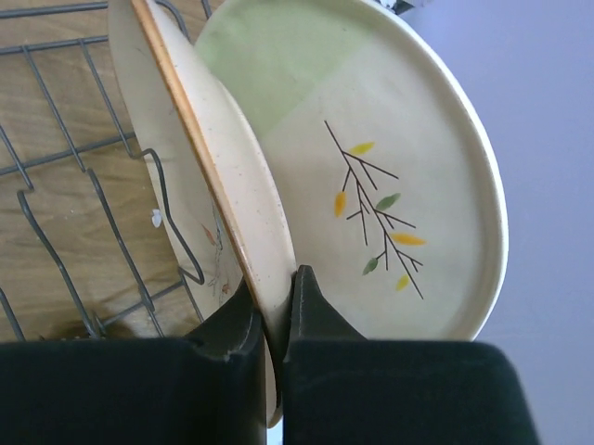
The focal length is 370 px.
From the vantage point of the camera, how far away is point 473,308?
146 mm

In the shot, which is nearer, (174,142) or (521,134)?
(174,142)

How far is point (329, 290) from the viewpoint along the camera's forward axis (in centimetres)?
20.3

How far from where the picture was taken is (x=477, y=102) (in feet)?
1.16

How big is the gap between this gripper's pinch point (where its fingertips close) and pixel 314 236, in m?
0.05

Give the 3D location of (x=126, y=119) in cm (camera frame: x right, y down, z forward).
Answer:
(-12.3, -7.5, 25.7)

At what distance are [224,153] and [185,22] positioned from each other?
0.23 m

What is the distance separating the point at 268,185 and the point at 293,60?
0.07m

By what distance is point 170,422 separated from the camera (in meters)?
0.04

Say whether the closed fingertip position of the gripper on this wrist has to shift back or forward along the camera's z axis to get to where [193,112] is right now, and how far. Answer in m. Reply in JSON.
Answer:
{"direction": "back", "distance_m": 0.061}

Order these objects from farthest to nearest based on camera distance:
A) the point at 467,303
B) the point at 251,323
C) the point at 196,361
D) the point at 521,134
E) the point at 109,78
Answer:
the point at 521,134, the point at 109,78, the point at 467,303, the point at 251,323, the point at 196,361

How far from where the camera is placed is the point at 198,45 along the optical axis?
18.5 cm

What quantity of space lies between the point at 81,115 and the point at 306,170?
169 mm

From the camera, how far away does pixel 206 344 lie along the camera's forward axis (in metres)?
0.07

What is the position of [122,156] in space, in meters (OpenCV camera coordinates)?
(-0.126, -0.049, 0.258)

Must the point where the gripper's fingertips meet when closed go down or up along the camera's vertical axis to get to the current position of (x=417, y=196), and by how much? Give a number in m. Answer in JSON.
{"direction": "up", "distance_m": 0.031}

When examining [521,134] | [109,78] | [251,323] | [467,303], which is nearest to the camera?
[251,323]

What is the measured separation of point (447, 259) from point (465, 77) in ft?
0.97

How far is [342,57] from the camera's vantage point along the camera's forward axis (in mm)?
145

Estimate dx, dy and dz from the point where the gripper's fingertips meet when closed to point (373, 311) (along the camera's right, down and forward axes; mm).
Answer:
(45, 25, 40)

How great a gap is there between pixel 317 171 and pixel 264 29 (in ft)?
0.22

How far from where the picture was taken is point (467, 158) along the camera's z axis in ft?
0.41

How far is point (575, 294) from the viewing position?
277mm

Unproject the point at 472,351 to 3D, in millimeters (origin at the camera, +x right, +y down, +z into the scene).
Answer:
(16, 12, 33)

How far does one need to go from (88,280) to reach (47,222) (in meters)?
0.05

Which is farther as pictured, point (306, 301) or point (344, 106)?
point (344, 106)
